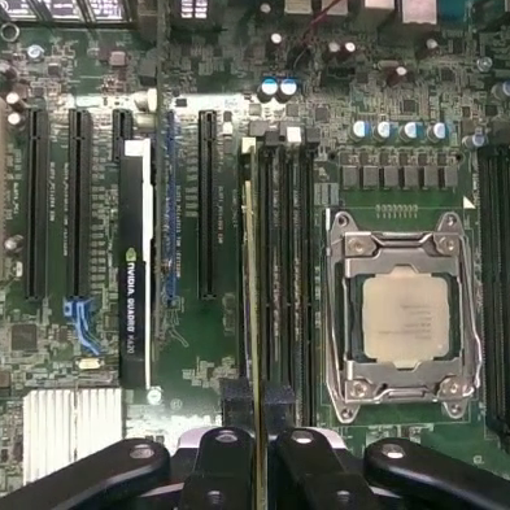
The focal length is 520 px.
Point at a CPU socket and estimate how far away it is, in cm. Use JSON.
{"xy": [404, 319], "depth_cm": 24.8}
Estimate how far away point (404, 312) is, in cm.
24.8
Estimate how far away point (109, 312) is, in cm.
24.5
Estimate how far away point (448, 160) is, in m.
0.262
